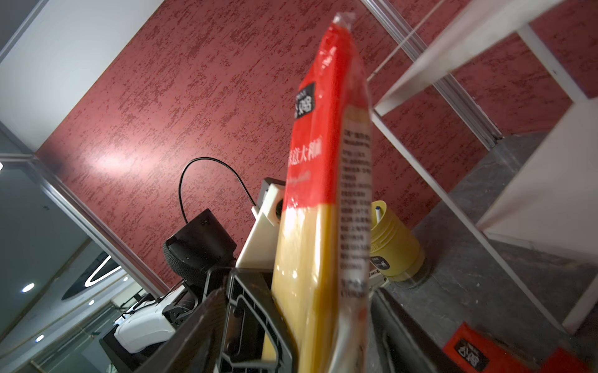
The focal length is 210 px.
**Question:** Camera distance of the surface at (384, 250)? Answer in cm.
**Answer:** 42.9 centimeters

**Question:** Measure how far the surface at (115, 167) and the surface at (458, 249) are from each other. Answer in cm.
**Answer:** 91.8 centimeters

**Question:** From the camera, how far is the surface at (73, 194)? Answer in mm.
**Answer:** 639 millimeters

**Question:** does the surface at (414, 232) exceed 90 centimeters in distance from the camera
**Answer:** no

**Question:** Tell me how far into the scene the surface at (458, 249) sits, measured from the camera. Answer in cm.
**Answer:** 43.0 centimeters

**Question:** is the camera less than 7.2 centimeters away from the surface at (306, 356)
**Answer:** no

